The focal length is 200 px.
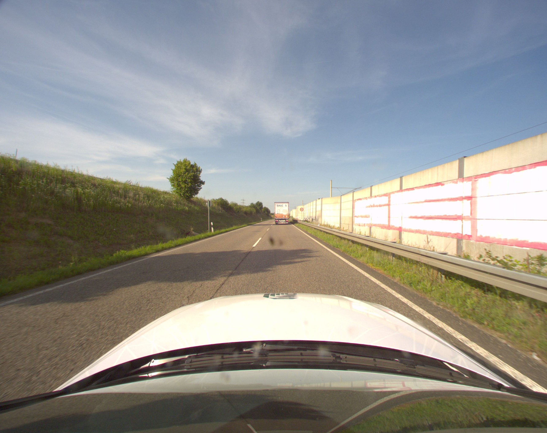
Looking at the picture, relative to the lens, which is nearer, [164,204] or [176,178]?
[164,204]

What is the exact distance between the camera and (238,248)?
9957mm

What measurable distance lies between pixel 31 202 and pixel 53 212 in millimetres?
805

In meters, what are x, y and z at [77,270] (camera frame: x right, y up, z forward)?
(-5.34, -1.45, 5.46)

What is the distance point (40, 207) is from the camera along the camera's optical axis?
9424 millimetres

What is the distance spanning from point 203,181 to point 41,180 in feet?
67.9

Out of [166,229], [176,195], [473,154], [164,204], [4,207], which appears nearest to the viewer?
[4,207]

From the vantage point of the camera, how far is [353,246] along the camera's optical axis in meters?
9.30

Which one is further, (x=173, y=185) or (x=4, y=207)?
(x=173, y=185)

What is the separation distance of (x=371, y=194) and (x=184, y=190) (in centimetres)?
2395

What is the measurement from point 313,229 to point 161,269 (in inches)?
653

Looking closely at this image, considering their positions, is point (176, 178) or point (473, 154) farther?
point (176, 178)

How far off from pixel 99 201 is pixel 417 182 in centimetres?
2045

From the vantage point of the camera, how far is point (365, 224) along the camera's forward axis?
2167 cm

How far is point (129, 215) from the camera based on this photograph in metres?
14.3

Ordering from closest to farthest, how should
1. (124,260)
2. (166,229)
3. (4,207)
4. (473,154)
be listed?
(124,260) → (4,207) → (473,154) → (166,229)

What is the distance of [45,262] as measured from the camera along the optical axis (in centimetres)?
700

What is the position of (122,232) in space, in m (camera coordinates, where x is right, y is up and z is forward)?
(-8.85, -0.96, 11.66)

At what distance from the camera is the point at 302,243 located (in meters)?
11.6

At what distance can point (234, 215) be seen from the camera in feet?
158

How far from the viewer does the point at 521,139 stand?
7769 millimetres

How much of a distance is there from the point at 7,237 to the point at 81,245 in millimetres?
2014

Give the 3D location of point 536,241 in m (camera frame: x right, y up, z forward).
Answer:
(9.21, -0.93, 7.26)
